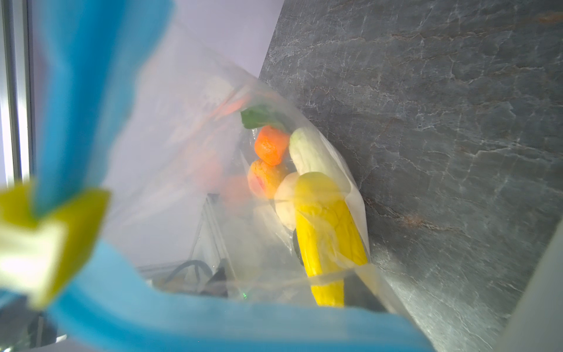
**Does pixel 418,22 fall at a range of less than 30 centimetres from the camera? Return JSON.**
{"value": true}

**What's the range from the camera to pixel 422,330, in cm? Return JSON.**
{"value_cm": 17.7}

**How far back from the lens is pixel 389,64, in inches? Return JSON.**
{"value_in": 9.0}

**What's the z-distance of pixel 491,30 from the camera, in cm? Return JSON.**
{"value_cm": 16.3}

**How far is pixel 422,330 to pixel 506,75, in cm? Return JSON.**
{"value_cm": 21.1}

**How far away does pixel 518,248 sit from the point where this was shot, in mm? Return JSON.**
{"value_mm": 141}

